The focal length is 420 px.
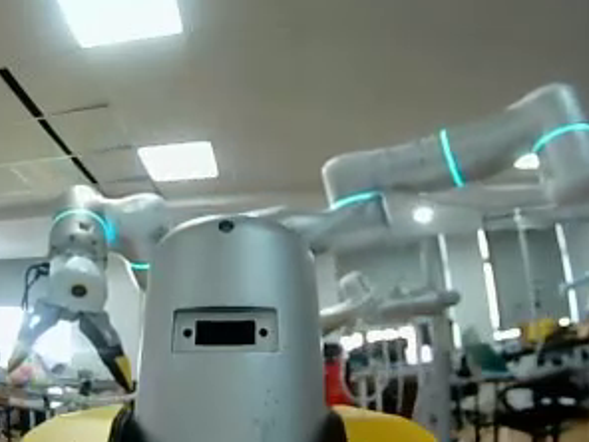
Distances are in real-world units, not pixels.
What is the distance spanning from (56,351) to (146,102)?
349.4cm

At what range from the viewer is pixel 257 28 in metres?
2.183

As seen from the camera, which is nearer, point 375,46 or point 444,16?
point 444,16

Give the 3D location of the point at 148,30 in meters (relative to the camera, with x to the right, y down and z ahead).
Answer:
(-0.745, -1.018, 1.975)

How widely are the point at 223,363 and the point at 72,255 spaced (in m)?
0.541

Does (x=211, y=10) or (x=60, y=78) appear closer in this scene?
(x=211, y=10)

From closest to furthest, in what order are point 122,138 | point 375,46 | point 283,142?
point 375,46 → point 122,138 → point 283,142

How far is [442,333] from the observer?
7.043 ft

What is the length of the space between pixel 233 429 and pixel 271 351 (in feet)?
0.067

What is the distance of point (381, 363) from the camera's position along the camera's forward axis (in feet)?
14.891

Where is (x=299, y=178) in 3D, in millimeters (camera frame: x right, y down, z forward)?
(50, -405, 3995)

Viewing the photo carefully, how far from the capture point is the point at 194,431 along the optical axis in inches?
3.32

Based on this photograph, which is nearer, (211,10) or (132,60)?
(211,10)

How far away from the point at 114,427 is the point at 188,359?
0.025 metres

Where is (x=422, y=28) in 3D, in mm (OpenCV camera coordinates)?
(799, -1142, 2271)

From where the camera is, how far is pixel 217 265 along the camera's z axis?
99 millimetres

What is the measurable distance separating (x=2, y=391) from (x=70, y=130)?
194.3cm

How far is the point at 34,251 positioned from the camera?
4702 mm

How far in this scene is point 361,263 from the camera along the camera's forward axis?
503.2cm

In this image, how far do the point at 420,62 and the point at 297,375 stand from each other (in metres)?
2.817

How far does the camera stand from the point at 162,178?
3.627 m

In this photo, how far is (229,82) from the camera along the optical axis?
259.8cm

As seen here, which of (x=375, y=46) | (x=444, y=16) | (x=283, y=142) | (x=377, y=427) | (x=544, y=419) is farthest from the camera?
(x=283, y=142)
